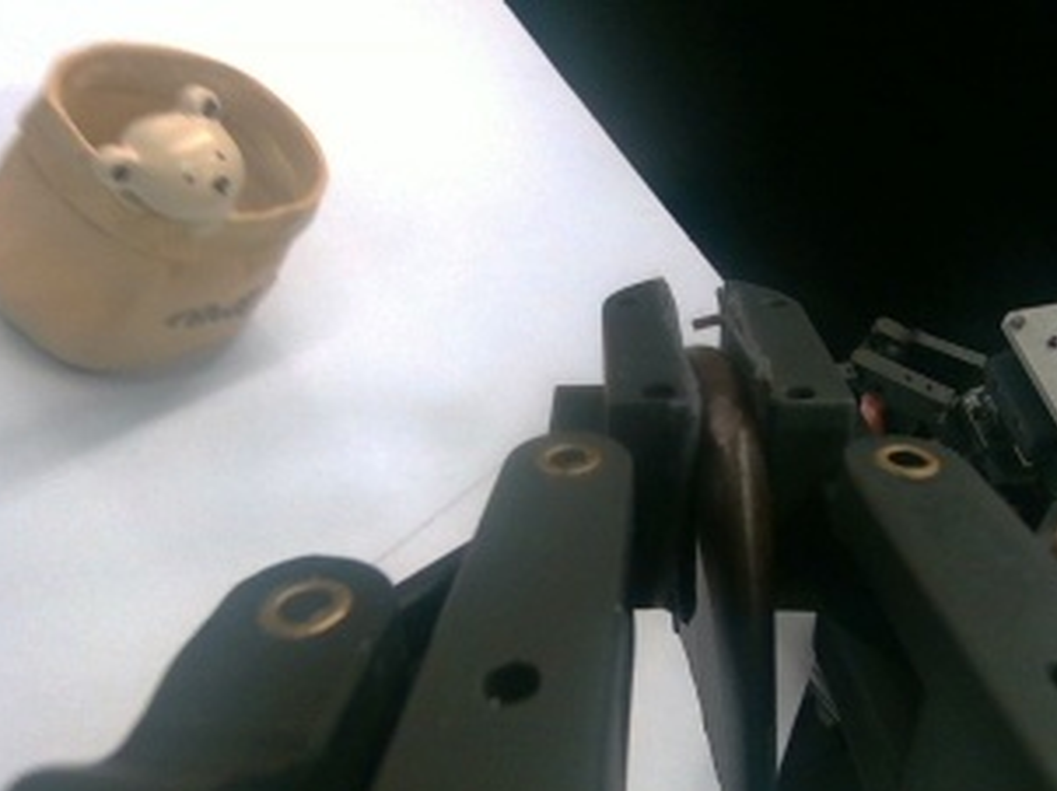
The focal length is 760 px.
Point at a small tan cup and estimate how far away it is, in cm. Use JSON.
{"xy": [127, 288], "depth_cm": 22.0}
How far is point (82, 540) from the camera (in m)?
0.219
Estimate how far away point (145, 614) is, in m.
0.221
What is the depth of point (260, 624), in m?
0.060
